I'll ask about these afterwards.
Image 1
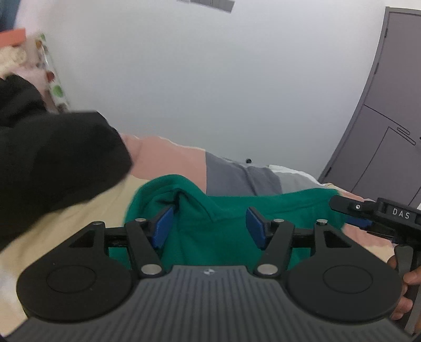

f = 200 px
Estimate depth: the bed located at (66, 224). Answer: Somewhere near 180 mm.
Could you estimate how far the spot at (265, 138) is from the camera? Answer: It's roughly 1378 mm from the lens.
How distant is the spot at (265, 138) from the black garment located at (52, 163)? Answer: ~1349 mm
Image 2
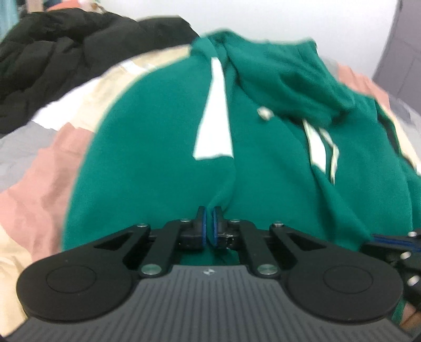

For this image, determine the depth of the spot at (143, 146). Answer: Its depth is about 198 mm.
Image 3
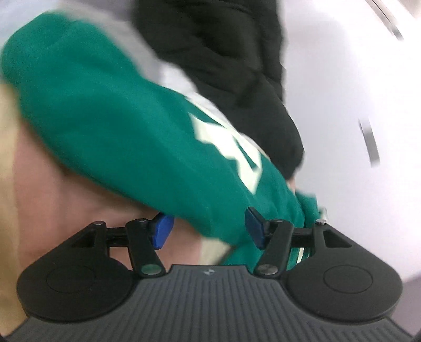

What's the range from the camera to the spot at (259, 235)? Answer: It's about 111 mm away.
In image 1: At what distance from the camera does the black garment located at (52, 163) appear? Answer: I'd say 171 mm.
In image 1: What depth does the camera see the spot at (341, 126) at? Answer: About 1387 mm.
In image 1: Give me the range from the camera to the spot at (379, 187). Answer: Around 1026 mm.
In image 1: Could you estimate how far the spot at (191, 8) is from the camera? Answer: 832 mm from the camera.
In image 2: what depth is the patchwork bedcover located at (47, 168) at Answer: The patchwork bedcover located at (47, 168) sits about 169 mm away.
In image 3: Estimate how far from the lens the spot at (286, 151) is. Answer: That's 440 mm.
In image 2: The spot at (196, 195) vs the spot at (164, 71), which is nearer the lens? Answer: Closer: the spot at (196, 195)
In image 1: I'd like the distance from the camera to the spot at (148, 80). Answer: The spot at (148, 80) sits about 1044 mm away.
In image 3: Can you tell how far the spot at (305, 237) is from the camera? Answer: I'd say 90 mm.
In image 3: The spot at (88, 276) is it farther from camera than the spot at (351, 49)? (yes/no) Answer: no
